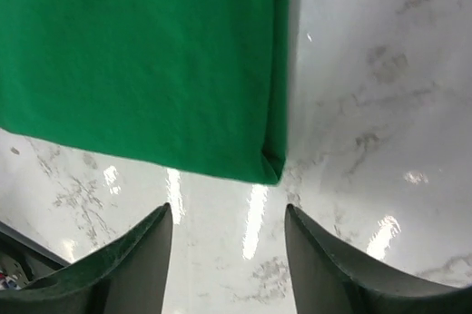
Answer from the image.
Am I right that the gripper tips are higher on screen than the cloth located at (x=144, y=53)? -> No.
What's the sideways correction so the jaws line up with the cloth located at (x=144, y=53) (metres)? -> To be in line with the cloth located at (x=144, y=53), the fingertips should slide 0.032 m left.
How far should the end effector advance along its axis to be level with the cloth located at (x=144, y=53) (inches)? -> The forward offset of the cloth located at (x=144, y=53) from the gripper's fingertips along the tool axis is 1.7 in.
